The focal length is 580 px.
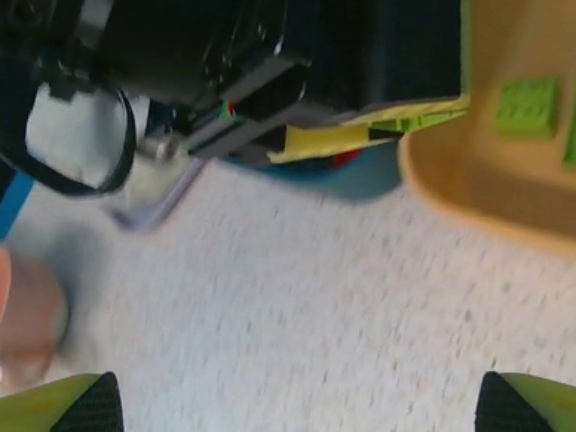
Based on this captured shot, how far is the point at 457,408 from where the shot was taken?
31.6cm

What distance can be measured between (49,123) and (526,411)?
59.5cm

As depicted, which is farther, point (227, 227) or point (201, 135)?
point (227, 227)

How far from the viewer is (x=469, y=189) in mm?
351

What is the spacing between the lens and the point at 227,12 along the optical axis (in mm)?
154

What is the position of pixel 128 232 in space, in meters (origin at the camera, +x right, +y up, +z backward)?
(-0.145, -0.014, -0.530)

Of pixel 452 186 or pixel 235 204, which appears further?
pixel 235 204

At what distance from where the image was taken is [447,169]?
34.7cm

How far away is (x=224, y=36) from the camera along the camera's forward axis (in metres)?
0.16

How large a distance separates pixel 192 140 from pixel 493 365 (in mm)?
214

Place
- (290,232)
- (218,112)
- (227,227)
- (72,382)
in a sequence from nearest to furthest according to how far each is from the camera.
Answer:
(72,382), (218,112), (290,232), (227,227)

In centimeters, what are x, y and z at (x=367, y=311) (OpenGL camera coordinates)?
(5.0, -5.9, -36.8)

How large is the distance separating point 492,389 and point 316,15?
0.10 metres

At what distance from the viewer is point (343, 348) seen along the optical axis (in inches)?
14.44

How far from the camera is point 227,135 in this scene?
0.18m

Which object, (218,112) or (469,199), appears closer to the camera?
(218,112)

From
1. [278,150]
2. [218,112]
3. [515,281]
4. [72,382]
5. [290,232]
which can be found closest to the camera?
[72,382]

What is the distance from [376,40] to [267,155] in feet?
0.23

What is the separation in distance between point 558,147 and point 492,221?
0.310 ft

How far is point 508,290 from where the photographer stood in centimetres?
32.2

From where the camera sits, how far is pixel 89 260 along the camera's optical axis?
549 mm

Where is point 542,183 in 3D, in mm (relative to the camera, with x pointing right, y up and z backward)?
(145, 19, -329)
